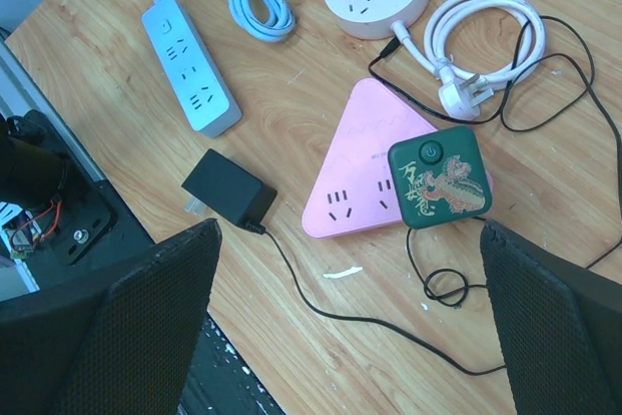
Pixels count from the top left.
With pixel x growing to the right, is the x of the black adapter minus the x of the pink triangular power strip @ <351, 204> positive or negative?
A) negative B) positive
A

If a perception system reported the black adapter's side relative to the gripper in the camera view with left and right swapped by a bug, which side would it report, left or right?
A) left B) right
B

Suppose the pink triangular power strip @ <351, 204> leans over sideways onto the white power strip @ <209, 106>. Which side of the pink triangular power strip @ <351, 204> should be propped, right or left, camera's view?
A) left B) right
A

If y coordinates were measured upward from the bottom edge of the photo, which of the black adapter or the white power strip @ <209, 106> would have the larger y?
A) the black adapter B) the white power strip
B

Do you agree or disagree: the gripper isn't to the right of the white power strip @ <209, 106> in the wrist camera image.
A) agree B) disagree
B

